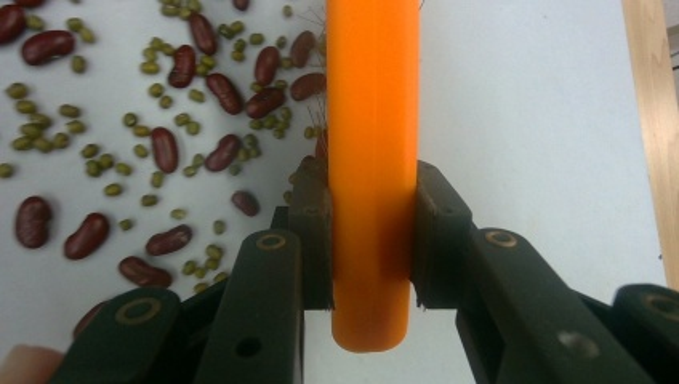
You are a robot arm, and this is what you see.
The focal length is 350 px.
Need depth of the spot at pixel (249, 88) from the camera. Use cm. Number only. 13.7
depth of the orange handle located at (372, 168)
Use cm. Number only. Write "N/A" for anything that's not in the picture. 7.1
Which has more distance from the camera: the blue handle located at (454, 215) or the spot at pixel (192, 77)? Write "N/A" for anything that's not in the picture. N/A
